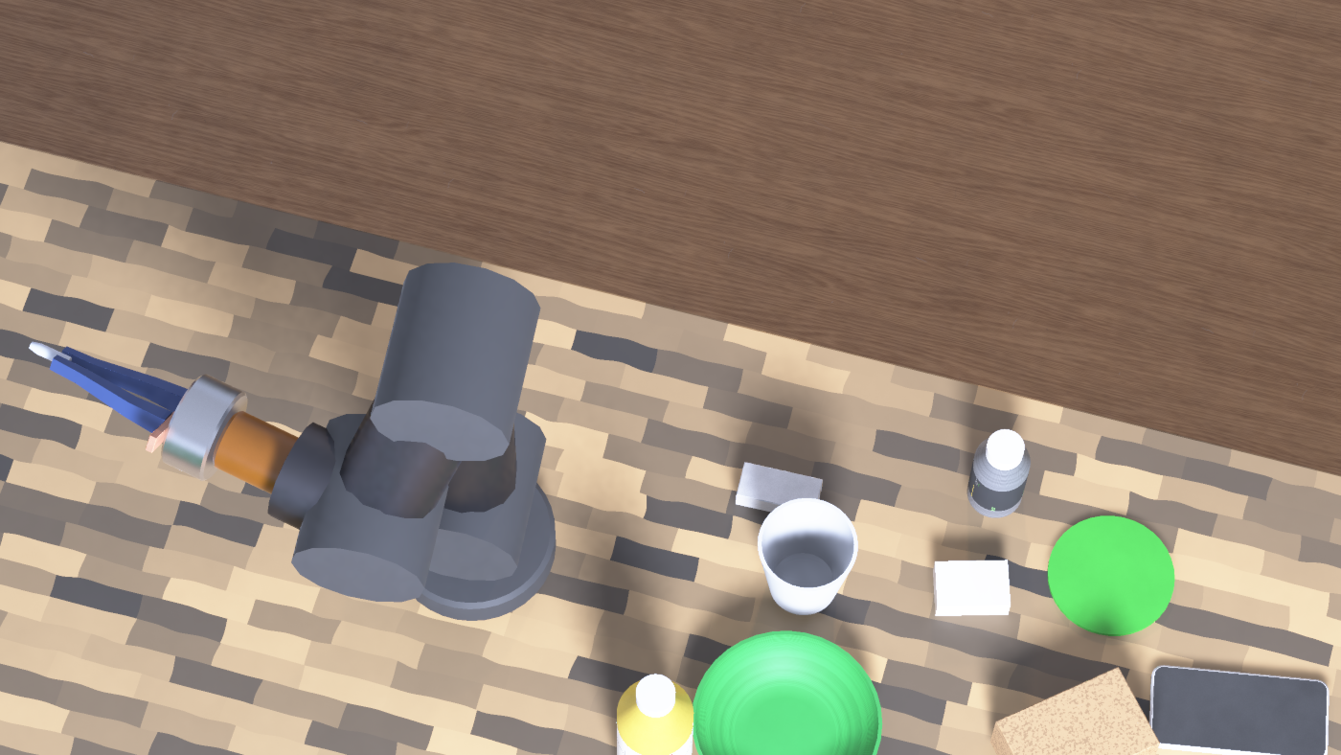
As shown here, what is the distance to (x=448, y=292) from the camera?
260.9 cm

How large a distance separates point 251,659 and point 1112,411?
1.146 m

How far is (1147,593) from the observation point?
2957 millimetres

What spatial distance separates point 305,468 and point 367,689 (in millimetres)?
274

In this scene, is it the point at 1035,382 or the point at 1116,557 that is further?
the point at 1035,382

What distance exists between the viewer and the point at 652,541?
9.761ft

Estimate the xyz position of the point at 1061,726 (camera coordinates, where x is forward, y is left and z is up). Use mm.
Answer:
(2859, -307, -274)

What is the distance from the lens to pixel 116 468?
299.7cm

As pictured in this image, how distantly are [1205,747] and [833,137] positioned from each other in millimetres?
1136

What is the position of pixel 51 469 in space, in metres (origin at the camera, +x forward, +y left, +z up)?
(2.996, 0.510, -0.075)

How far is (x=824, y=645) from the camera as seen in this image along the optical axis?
2.904 m

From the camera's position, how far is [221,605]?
116.08 inches

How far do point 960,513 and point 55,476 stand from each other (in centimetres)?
74.5

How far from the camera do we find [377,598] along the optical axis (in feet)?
9.077

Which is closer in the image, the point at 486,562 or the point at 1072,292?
the point at 486,562

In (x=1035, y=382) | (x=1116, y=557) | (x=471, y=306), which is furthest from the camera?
(x=1035, y=382)

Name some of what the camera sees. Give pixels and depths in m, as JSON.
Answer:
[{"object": "box", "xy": [774, 487], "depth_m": 2.974}, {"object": "coaster", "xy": [1110, 576], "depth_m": 2.963}]

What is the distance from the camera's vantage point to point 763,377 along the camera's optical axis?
3.037m
